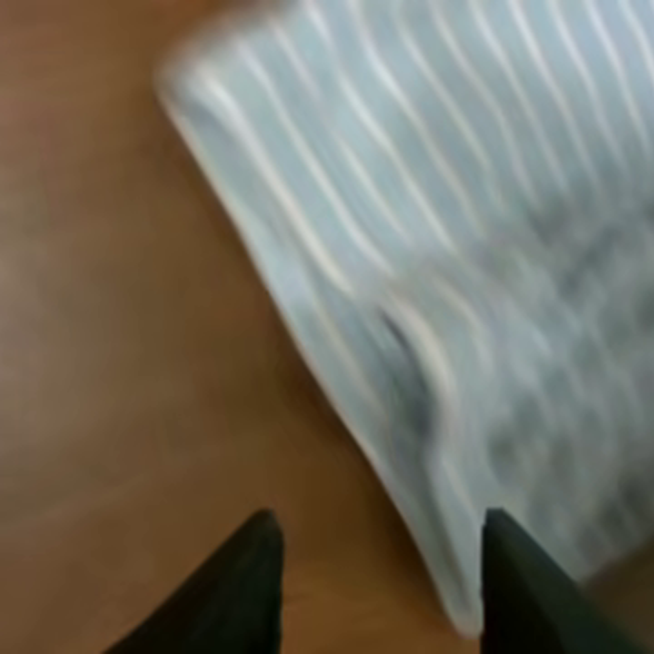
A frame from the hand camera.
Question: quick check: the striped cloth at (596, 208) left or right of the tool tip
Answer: right

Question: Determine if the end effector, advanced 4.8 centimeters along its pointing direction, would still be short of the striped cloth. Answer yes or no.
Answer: Yes.

